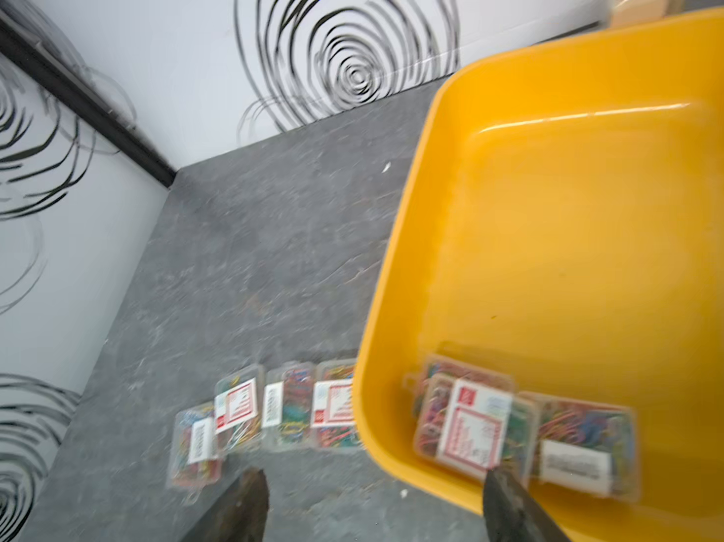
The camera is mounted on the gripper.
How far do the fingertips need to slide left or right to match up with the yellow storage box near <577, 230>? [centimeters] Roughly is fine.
Right by 17 cm.
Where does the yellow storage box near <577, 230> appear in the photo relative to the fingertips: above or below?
Above.
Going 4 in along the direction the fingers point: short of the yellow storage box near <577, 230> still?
Yep.
